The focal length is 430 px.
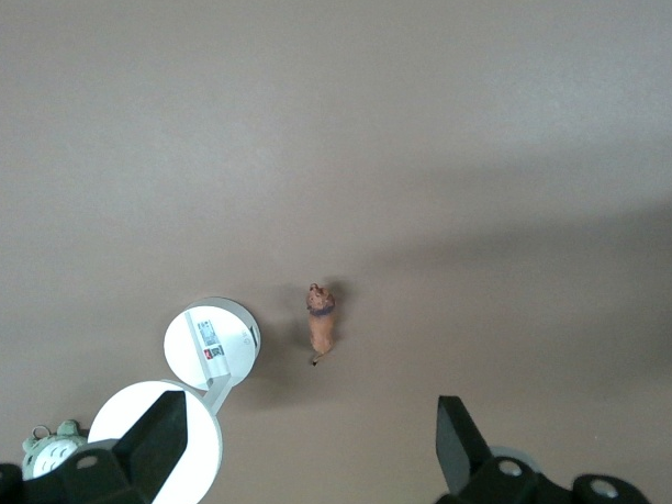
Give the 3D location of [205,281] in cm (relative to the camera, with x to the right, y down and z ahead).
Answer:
(-17.2, 3.9, 56.2)

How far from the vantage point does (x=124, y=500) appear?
84 millimetres

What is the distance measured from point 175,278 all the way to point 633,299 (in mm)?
608

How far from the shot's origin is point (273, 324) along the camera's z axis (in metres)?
0.572

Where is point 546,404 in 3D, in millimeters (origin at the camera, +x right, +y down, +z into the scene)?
(295, 215, 588)

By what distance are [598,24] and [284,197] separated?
1.381 ft

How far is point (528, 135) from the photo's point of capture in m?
0.518

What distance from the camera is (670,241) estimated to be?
540mm

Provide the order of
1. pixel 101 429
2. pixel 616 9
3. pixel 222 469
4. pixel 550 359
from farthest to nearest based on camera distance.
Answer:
pixel 222 469 > pixel 550 359 > pixel 616 9 > pixel 101 429

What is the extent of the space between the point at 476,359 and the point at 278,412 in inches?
11.22

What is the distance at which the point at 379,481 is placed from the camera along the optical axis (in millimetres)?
617

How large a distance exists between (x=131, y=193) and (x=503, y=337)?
523 millimetres

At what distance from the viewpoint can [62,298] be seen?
0.570 m

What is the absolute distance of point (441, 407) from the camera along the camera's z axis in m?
0.143

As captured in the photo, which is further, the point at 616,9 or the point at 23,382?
the point at 23,382

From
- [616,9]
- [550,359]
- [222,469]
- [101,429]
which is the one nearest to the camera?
[101,429]

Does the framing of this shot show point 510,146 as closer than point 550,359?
Yes

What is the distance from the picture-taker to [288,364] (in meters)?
0.583

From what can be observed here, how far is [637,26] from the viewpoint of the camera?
1.613ft

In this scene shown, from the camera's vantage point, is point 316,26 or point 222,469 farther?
point 222,469

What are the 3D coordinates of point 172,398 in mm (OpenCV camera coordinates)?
(-54, 49, 140)

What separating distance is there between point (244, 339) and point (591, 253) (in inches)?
18.13

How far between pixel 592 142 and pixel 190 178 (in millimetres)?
499
